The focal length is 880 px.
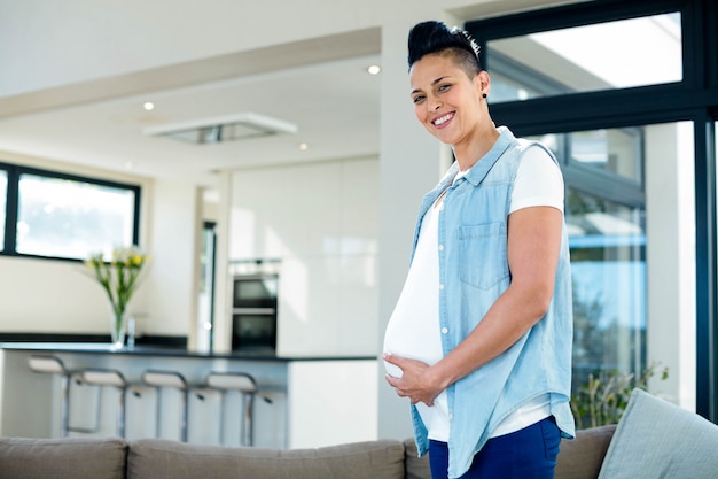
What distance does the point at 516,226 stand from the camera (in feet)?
4.20

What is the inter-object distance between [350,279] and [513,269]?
694 centimetres

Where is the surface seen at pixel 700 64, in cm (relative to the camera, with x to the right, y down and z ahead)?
(130, -67, 335)

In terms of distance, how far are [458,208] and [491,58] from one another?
2.71 m

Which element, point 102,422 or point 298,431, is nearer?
point 298,431

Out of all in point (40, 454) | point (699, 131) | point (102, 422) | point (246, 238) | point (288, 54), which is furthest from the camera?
point (246, 238)

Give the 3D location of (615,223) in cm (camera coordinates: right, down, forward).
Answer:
(131, -8, 449)

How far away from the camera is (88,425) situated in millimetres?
6660

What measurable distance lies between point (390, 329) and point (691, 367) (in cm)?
278

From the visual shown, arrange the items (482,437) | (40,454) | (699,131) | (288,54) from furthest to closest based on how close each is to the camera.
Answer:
(288,54)
(699,131)
(40,454)
(482,437)

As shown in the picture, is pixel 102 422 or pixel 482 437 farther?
pixel 102 422

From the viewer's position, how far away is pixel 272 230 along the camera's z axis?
8.73 m

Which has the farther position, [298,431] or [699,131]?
[298,431]

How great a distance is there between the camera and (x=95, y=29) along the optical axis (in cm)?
506

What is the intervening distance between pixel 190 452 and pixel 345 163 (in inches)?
229

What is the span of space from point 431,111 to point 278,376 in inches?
176

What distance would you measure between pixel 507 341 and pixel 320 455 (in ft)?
5.04

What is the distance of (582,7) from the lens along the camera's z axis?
365 centimetres

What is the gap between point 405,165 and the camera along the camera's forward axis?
12.8 ft

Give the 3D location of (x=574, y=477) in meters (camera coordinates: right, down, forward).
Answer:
(0.65, 0.72, 2.66)

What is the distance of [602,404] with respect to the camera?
422 centimetres

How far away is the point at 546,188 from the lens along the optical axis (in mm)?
1288

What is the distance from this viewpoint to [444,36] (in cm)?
140
